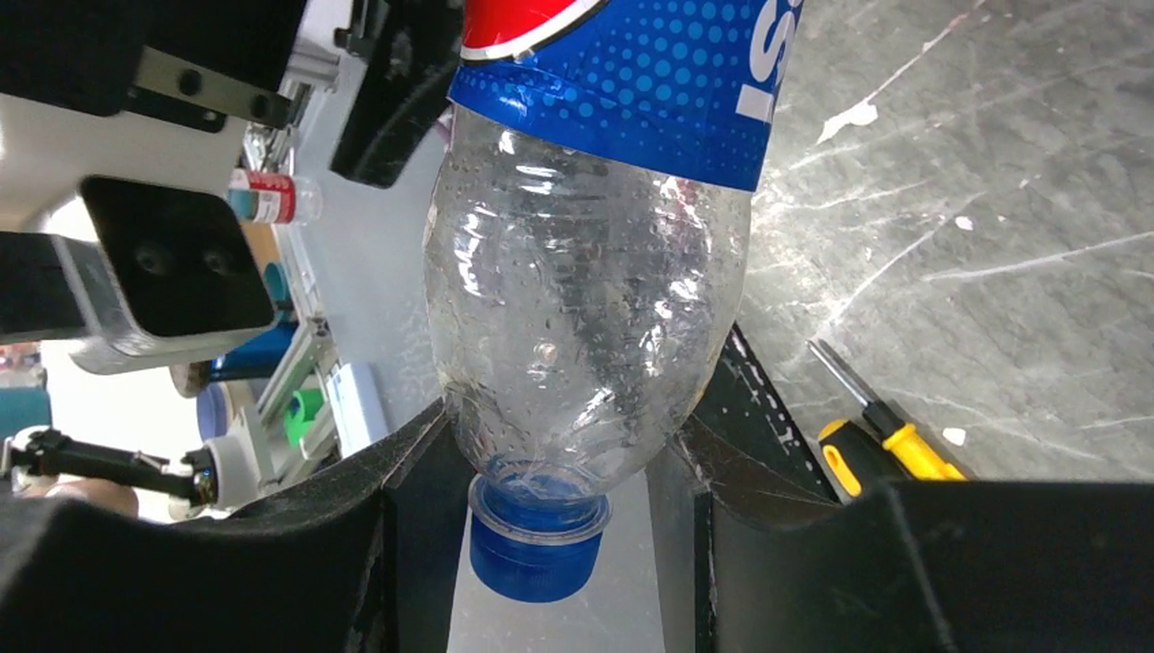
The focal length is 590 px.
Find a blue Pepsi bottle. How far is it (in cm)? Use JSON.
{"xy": [614, 91], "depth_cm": 8.3}
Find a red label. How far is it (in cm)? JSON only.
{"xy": [510, 27], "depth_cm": 8.4}
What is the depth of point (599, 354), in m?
0.093
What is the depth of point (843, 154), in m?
0.326
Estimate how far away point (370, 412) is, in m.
0.680
